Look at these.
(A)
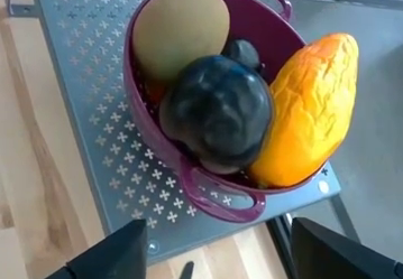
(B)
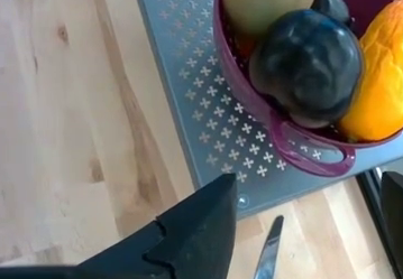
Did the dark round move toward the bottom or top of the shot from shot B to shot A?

Bottom.

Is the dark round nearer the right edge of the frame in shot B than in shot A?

Yes.

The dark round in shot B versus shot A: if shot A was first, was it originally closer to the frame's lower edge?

Yes.

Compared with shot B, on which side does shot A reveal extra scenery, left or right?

Right.

